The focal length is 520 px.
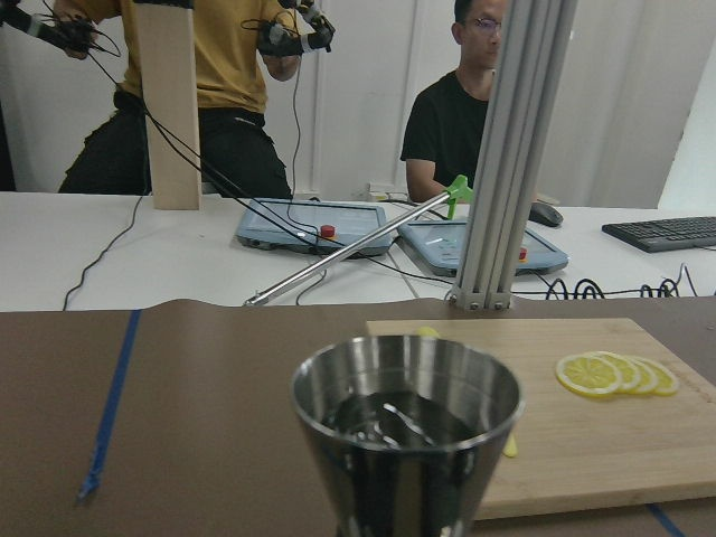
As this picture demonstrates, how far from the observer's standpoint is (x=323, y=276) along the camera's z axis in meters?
0.90

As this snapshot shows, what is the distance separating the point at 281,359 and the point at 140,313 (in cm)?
16.7

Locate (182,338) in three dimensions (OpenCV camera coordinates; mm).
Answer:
(-175, 67, 519)

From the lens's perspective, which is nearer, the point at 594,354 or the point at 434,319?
the point at 594,354

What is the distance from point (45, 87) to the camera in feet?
6.80

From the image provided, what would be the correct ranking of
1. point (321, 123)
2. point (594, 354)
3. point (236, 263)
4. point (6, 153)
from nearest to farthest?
point (594, 354)
point (236, 263)
point (6, 153)
point (321, 123)

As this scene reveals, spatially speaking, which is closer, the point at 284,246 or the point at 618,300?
the point at 618,300

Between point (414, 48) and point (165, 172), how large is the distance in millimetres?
1648

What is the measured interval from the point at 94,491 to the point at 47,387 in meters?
0.13

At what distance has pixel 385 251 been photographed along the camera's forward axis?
1.01 meters

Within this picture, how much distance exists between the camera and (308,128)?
7.924 feet

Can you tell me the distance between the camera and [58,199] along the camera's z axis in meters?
1.11

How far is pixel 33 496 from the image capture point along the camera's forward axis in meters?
0.34

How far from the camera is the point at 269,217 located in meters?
1.05

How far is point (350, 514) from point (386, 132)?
2.45m

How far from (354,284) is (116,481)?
573 mm

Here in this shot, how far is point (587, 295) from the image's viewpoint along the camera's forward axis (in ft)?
2.55

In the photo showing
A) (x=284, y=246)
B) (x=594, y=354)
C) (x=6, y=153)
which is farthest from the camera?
(x=6, y=153)

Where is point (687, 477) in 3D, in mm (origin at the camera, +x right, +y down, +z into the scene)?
(252, 158, 396)

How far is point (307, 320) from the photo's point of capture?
57.4 cm

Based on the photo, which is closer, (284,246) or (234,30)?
(284,246)

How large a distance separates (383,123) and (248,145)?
1220 millimetres

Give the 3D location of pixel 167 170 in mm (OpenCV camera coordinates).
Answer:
(-399, -210, 1085)
